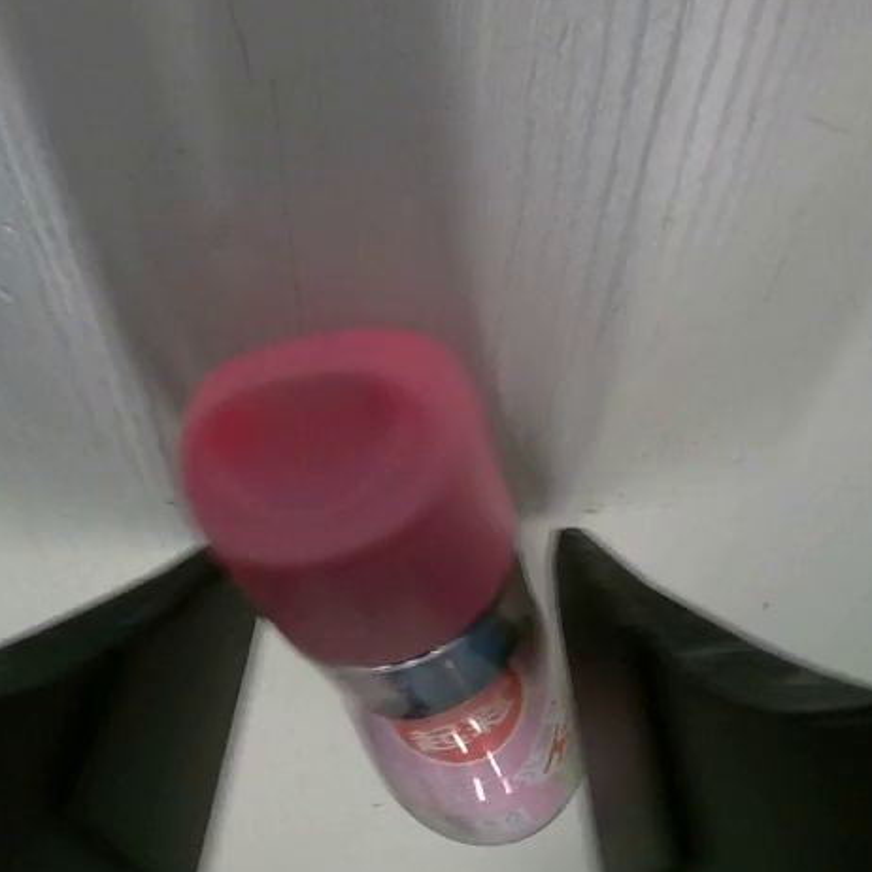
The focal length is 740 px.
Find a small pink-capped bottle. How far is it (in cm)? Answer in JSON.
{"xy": [346, 493], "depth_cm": 10.4}
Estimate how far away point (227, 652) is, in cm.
11.4
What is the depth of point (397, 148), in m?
0.10
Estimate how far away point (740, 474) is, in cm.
15.7
